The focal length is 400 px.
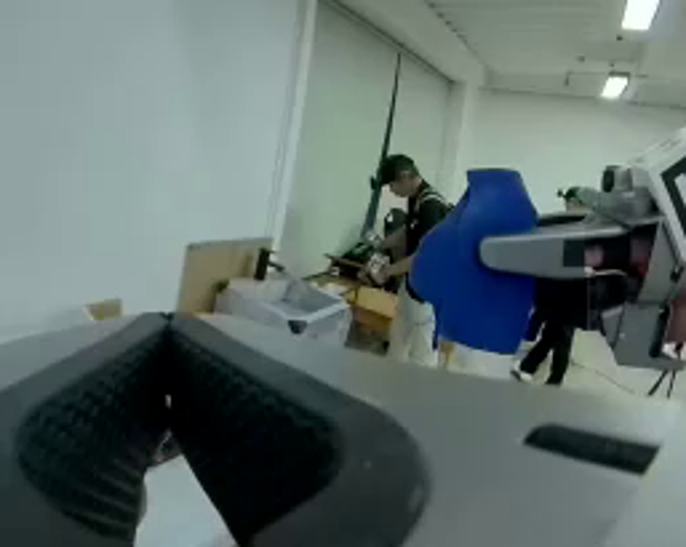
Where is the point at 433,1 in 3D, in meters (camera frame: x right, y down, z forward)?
(0.987, -2.262, 3.212)

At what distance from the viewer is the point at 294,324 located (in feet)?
6.065

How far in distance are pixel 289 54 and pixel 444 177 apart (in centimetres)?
346.9

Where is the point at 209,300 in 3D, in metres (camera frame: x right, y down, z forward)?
(-0.651, 0.158, 2.037)

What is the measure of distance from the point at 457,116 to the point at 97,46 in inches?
188.29

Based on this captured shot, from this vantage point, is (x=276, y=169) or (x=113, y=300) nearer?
(x=113, y=300)

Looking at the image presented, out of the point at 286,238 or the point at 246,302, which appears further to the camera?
the point at 286,238

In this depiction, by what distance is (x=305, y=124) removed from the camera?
2.582 metres

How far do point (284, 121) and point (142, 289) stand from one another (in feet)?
3.888

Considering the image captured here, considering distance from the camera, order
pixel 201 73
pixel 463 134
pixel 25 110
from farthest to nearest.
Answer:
pixel 463 134 → pixel 201 73 → pixel 25 110

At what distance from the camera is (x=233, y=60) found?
1.661 m

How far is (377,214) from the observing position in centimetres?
396.9

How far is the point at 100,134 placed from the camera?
120.8cm

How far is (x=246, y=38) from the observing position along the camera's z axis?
1.697m

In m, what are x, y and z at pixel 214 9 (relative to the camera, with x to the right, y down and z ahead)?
(-0.494, -1.153, 1.460)

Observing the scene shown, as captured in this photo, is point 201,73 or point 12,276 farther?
point 201,73

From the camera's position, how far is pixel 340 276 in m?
3.305

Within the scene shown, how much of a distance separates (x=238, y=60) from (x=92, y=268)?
118.6 cm

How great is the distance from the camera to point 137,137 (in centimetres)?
135.4

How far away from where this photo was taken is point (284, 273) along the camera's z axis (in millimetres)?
2316

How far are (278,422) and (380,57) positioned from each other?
373.1 centimetres

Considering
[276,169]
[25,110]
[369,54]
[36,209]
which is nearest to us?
[25,110]

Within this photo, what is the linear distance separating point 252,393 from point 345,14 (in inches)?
126.69
